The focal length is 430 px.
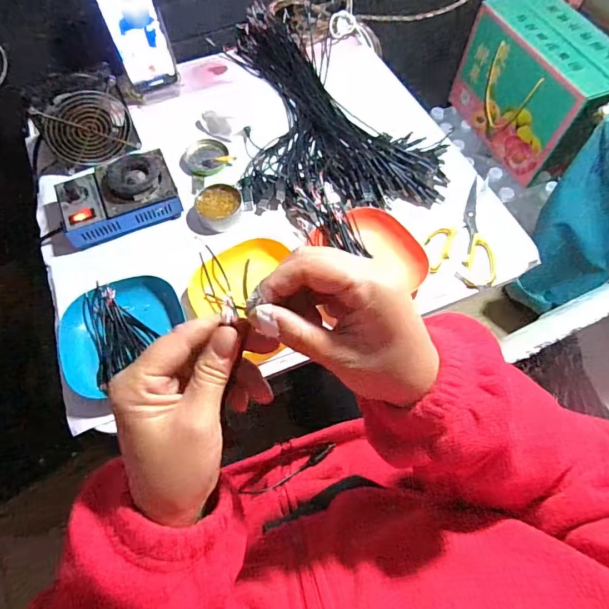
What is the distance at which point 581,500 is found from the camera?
0.966 feet

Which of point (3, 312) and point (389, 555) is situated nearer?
point (389, 555)

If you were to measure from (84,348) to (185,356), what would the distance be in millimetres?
306

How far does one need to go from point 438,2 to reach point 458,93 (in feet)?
0.815

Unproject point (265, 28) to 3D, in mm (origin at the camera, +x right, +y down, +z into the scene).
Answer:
(-67, -472, 730)

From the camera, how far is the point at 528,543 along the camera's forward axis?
0.892ft

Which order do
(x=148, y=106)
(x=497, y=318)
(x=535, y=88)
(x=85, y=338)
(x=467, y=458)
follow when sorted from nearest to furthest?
(x=467, y=458), (x=85, y=338), (x=148, y=106), (x=535, y=88), (x=497, y=318)

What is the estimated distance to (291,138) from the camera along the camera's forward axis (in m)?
0.646

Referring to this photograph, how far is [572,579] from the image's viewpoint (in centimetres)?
23.8

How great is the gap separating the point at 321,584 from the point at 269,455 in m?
0.209

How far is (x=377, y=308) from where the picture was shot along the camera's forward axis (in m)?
0.234

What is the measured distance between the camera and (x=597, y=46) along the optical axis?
817 millimetres

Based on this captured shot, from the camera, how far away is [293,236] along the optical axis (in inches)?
22.94

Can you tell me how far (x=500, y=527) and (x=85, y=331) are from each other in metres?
0.453

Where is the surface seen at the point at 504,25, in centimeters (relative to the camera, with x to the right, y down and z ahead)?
(40.0, -56.2, 87.4)

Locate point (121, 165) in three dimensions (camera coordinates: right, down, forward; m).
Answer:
(-0.242, -0.183, 0.560)

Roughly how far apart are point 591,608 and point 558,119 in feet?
2.867

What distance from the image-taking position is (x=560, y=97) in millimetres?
819

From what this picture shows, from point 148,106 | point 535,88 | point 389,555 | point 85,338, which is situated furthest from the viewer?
point 535,88

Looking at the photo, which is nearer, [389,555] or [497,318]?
[389,555]

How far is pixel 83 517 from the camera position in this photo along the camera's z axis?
244 millimetres

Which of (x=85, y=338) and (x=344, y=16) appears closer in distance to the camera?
(x=85, y=338)

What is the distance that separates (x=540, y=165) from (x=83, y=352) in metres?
0.945
